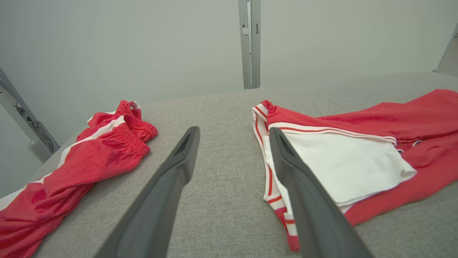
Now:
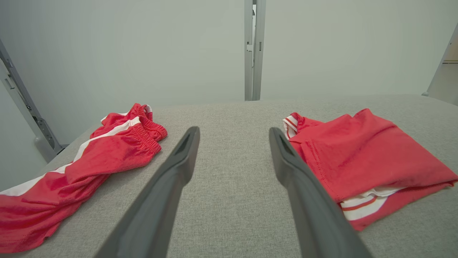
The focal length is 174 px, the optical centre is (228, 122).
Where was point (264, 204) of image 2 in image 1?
[265, 209]
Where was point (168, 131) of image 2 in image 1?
[159, 129]
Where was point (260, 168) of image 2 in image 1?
[260, 166]
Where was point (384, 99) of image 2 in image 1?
[394, 79]
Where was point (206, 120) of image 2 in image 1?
[200, 114]
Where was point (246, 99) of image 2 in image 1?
[245, 87]
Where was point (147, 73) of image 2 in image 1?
[139, 67]
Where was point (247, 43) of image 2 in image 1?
[242, 26]
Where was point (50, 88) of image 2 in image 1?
[42, 89]
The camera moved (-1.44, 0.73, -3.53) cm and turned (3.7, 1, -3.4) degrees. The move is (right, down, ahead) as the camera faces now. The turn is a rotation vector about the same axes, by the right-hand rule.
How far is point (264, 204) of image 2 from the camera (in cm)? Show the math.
In image 1: (265, 209)
Lens distortion: small
Without the rotation = (265, 209) rotated by (-3.7, -1, 3.4) degrees = (257, 225)
Disparity in y = 225 - 204 = 21 px
Pixels from centre = 225 - 122 = 103 px
Depth = (focal length * move down - pixels from centre * move ahead) / disparity = (174 * 0.73 - 103 * (-3.53)) / 21 = (127.02 - (-363.59)) / 21 = 490.61 / 21 = 23.4 cm
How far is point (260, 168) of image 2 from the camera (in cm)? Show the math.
In image 1: (260, 166)
Lens distortion: small
Without the rotation = (260, 166) rotated by (-3.7, -1, 3.4) degrees = (254, 180)
Disparity in y = 180 - 168 = 12 px
Pixels from centre = 180 - 122 = 58 px
Depth = (focal length * move down - pixels from centre * move ahead) / disparity = (174 * 0.73 - 58 * (-3.53)) / 12 = (127.02 - (-204.74)) / 12 = 331.76 / 12 = 27.6 cm
